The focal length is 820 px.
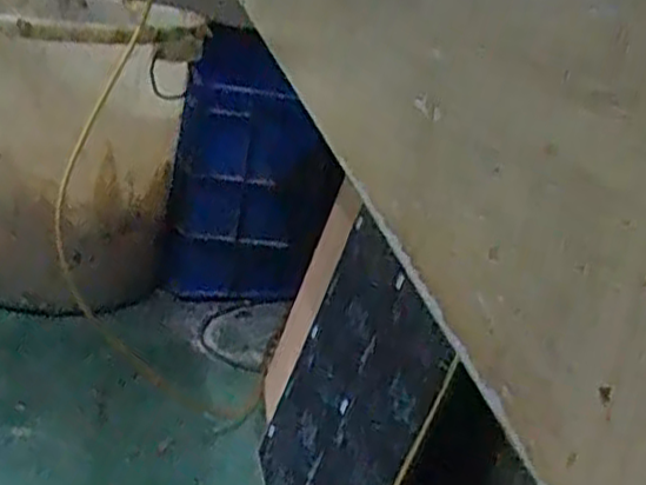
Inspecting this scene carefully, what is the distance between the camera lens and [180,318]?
5.192 feet

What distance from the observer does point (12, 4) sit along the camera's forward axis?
1.86m

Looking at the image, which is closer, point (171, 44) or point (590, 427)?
point (590, 427)

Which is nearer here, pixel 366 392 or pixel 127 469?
pixel 366 392

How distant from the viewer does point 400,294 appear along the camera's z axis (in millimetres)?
913

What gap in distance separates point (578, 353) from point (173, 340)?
1420mm

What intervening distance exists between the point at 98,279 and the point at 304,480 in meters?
0.67

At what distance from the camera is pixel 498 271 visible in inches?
8.30

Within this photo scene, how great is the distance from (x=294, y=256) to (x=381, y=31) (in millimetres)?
1227

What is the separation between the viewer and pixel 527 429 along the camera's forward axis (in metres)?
0.18

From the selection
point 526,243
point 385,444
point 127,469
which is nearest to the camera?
point 526,243

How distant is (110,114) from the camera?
1.45 meters

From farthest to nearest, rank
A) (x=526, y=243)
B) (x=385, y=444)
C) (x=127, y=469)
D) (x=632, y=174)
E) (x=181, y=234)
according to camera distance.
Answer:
(x=181, y=234) > (x=127, y=469) > (x=385, y=444) > (x=526, y=243) > (x=632, y=174)

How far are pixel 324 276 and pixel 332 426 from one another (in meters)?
0.47

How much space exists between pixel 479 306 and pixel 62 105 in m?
1.32

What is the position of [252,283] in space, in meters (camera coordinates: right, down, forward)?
(-0.141, 0.081, 1.631)

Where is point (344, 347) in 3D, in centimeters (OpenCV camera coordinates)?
(2.7, 13.4, 105.0)

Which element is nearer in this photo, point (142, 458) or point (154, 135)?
point (142, 458)

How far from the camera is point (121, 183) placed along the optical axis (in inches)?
58.56

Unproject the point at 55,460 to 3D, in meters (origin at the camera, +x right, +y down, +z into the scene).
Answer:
(-0.394, 0.322, 1.194)

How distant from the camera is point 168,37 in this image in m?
1.48

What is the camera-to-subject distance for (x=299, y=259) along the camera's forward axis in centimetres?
156.9

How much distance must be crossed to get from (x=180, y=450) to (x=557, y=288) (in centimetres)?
114.5
